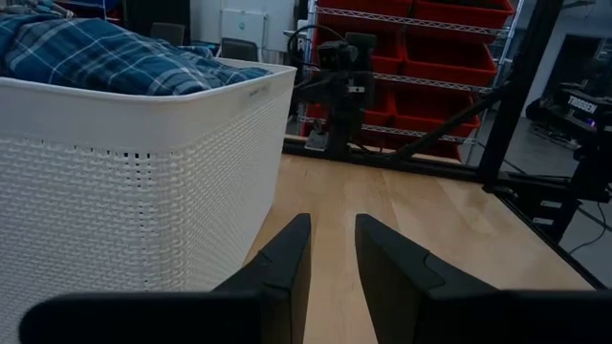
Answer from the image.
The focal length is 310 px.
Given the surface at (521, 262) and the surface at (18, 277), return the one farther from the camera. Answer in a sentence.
Of the surface at (521, 262) and the surface at (18, 277), the more distant from the viewpoint is the surface at (521, 262).
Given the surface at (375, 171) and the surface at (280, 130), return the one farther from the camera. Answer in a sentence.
Of the surface at (375, 171) and the surface at (280, 130), the more distant from the viewpoint is the surface at (375, 171).
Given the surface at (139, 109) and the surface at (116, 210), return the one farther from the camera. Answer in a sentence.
Of the surface at (139, 109) and the surface at (116, 210), the more distant from the viewpoint is the surface at (116, 210).
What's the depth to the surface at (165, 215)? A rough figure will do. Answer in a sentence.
Looking through the camera, the surface at (165, 215) is about 6 in away.
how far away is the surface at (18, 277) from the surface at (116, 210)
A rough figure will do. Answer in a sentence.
The vector from the surface at (116, 210) to the surface at (18, 277) has a length of 3 in.
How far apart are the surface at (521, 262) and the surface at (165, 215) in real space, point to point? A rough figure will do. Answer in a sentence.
Taking depth into account, the surface at (521, 262) and the surface at (165, 215) are 19 in apart.
